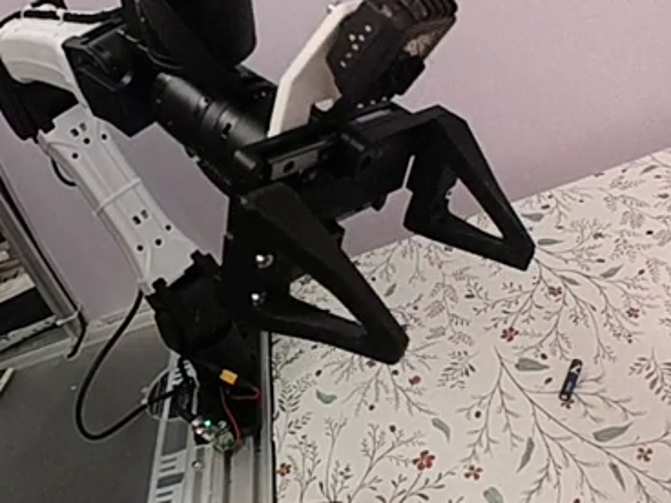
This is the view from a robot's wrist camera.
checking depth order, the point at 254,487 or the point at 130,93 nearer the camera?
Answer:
The point at 130,93 is the nearer one.
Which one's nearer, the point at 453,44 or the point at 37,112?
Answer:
The point at 37,112, it seems.
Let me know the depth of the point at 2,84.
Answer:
19.4 inches from the camera.
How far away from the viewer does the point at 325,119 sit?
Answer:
Approximately 10.4 inches.
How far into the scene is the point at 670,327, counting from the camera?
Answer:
The camera is 20.8 inches from the point at 670,327.
